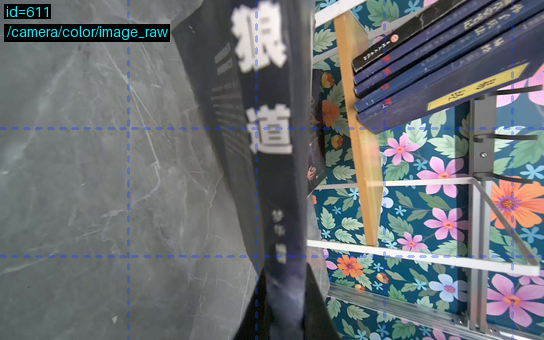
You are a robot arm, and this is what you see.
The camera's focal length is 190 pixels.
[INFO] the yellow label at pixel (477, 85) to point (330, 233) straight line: 53 cm
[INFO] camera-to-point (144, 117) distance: 22 cm
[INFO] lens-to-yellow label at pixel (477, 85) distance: 24 cm
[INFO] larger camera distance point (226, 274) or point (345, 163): point (345, 163)
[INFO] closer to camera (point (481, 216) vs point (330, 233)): point (481, 216)
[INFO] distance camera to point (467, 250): 48 cm
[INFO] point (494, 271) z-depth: 47 cm
